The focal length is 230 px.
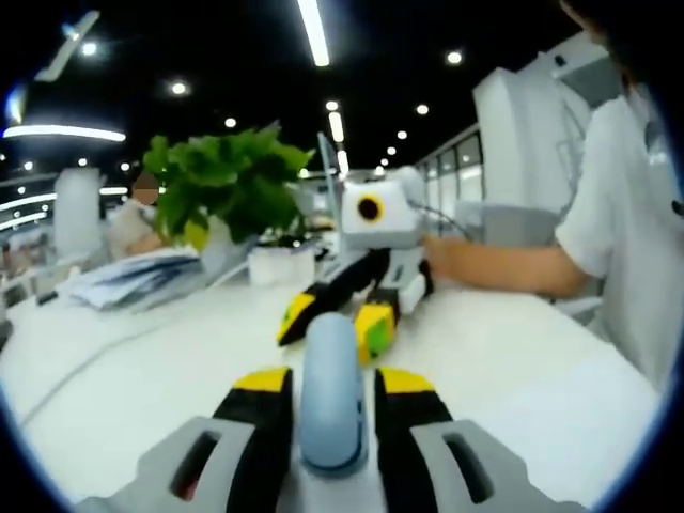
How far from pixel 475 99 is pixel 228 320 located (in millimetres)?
3461

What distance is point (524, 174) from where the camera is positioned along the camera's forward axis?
5.240 feet

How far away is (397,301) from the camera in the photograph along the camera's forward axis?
0.159 meters

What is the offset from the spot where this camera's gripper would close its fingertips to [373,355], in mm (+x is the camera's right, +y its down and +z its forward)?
(23, 10, 18)

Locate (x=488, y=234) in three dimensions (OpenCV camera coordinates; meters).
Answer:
(0.394, -0.080, 0.518)

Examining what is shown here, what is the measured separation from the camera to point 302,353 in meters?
0.161

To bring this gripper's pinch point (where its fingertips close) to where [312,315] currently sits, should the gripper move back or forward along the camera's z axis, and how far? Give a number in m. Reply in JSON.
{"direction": "forward", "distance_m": 0.055}

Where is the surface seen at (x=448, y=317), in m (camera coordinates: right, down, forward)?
(0.104, 0.052, 0.203)

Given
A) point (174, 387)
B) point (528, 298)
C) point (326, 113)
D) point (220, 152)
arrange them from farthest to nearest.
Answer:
1. point (326, 113)
2. point (220, 152)
3. point (528, 298)
4. point (174, 387)

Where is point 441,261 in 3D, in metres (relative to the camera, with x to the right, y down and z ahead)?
(0.127, -0.004, 0.272)

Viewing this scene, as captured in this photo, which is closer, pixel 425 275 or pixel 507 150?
pixel 425 275

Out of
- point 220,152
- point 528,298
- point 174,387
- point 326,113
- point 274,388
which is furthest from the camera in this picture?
point 326,113

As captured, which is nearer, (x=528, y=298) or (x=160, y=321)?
(x=160, y=321)

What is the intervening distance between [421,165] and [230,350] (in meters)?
6.394

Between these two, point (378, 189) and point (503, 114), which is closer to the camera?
point (378, 189)

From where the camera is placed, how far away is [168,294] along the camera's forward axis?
0.261 m

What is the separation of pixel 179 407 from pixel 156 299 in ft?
0.727

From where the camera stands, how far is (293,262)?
31.9 centimetres

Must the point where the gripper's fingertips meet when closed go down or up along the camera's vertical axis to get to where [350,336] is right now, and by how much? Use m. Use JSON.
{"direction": "up", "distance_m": 0.023}

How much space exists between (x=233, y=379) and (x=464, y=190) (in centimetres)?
474.7

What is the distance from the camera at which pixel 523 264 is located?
0.749ft

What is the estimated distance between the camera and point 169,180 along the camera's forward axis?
253mm

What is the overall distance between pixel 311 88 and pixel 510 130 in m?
2.813

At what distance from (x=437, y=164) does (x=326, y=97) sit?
3222mm

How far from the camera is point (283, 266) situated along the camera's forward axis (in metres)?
0.318

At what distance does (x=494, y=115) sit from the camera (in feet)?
5.845

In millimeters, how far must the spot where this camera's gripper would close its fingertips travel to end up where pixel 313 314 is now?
60
